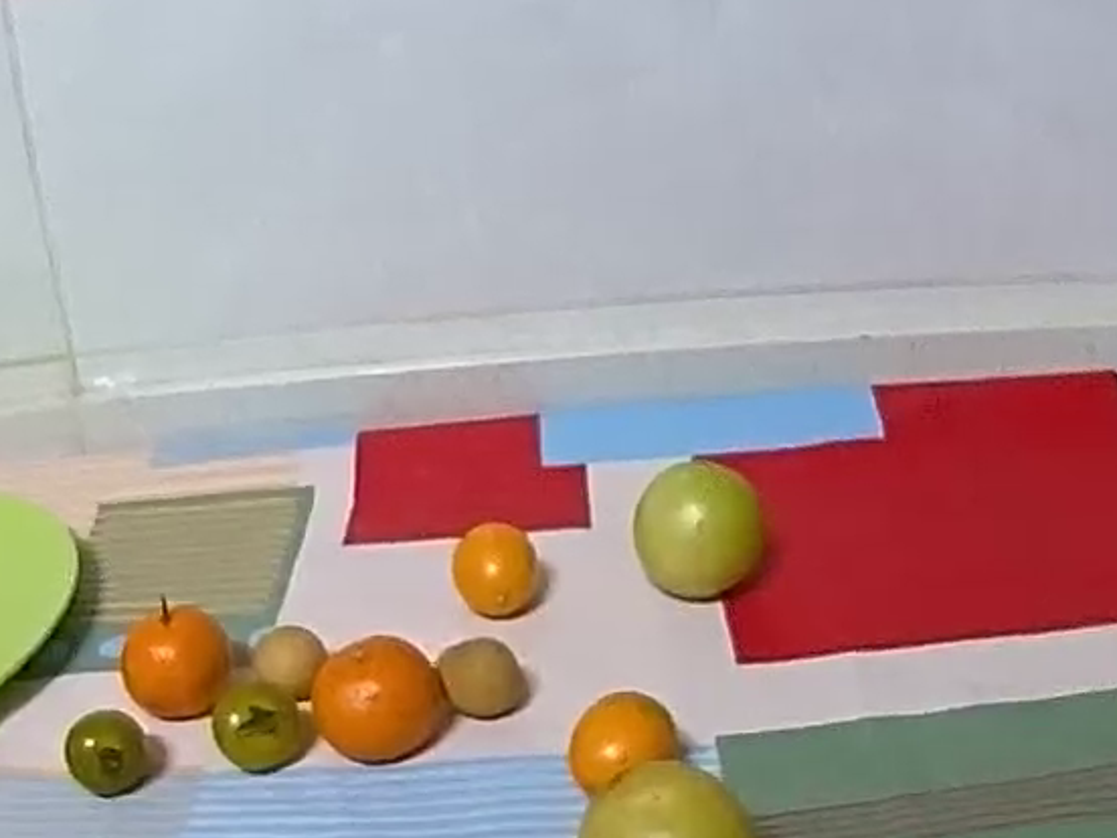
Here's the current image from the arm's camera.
From the lens, the green apple seen at (693, 523) is about 45.0 centimetres away.
The green apple seen at (693, 523) measures 4.8 centimetres across.
